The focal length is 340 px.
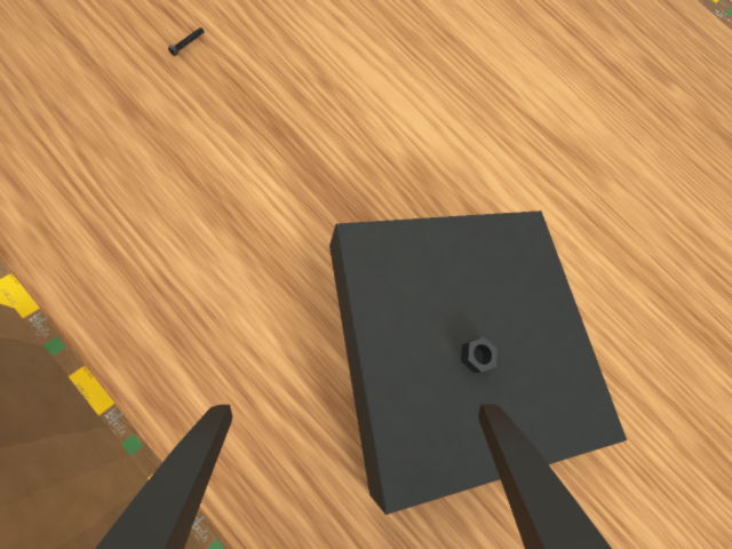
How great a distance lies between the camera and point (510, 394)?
21.8 centimetres

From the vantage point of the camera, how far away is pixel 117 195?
24.4 centimetres

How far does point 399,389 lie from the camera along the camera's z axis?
20.3 cm

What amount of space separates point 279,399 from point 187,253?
4.84 inches

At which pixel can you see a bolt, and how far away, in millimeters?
(185, 41), 295 millimeters

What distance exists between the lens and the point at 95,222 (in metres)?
0.234

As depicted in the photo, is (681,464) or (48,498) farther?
(48,498)

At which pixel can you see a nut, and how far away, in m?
[486, 353], 0.219 m

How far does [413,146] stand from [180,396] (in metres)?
0.279

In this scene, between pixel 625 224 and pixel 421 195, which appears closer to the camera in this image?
pixel 421 195

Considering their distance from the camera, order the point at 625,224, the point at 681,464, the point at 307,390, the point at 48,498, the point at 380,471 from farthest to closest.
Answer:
1. the point at 48,498
2. the point at 625,224
3. the point at 681,464
4. the point at 307,390
5. the point at 380,471

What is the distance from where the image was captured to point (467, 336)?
0.736ft

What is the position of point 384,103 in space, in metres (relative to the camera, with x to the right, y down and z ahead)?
(0.019, -0.168, 0.330)

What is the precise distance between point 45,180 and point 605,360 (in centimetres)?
45.8

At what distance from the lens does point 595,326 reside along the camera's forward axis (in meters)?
0.298

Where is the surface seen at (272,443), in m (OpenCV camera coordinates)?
(-0.060, 0.108, 0.214)

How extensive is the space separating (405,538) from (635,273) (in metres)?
0.315

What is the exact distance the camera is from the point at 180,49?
29.3 centimetres

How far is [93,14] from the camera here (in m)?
0.289

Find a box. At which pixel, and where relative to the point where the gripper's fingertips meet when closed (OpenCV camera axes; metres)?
[423,332], offset (0.041, -0.013, 0.095)
